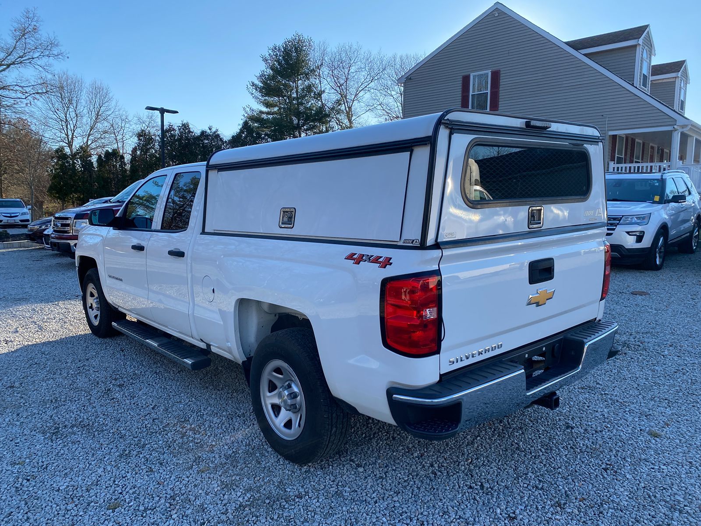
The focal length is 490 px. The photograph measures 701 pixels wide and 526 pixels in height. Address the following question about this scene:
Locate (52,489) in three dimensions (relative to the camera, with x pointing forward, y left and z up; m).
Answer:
(3.02, 1.82, -1.38)

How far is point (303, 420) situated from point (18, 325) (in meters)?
5.69

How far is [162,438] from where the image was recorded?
11.8 feet

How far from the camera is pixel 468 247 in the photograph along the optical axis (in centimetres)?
263

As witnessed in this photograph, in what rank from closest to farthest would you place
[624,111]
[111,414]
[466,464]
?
[466,464] → [111,414] → [624,111]

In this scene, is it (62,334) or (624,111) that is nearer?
(62,334)

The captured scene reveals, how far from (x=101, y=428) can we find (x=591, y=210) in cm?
399

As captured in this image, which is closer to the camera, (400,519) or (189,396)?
(400,519)

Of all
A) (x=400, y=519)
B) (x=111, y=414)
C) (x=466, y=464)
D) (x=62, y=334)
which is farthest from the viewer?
(x=62, y=334)

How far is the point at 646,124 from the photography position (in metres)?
16.9

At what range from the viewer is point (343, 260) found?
8.92ft

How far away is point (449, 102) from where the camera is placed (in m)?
20.5

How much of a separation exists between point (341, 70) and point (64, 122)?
22927 millimetres

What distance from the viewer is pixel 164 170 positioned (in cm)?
467

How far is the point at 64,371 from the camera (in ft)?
16.3

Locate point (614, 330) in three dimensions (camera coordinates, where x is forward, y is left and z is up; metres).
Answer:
(3.57, -1.91, -0.49)

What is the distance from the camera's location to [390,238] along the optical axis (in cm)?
259

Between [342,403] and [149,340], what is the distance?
252cm

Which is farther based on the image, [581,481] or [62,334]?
[62,334]

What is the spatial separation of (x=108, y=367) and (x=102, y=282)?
1.00 m

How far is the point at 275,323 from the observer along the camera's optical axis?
373cm

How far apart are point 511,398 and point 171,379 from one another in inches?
131

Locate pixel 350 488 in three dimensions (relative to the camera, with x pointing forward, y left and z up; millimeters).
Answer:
(2975, -1, -1353)
